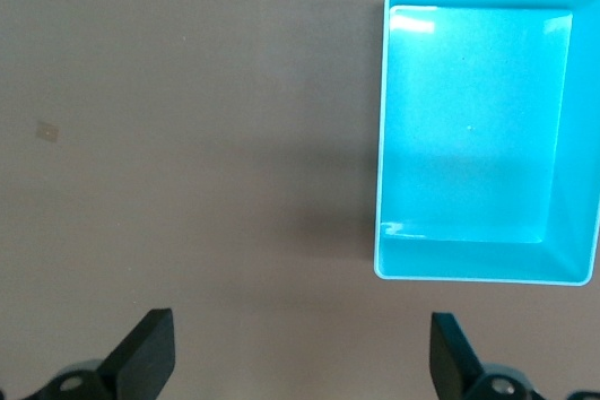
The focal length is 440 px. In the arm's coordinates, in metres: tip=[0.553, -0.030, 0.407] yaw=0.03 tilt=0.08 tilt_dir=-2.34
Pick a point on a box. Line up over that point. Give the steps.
Box: at (596, 119)
Where the gripper would land: (340, 157)
Error right in the picture ~ 0.279 m
Error up in the picture ~ 0.052 m
Picture right, in the arm's axes = (cos(yaw), sin(yaw)) = (cos(0.03), sin(0.03)) = (1.000, 0.030)
Picture up, in the arm's axes = (-sin(yaw), cos(yaw)) = (-0.030, 1.000)
Move = error right * picture right + error up * picture up = 0.279 * (1.000, 0.030) + 0.052 * (-0.030, 1.000) = (0.277, 0.060) m
Goal = tip + move = (0.553, -0.030) + (0.277, 0.060) = (0.830, 0.030) m
Distance to move = sqrt(0.277**2 + 0.060**2) = 0.283 m
Lined up already (within 0.02 m)? 0.283 >= 0.02, so no
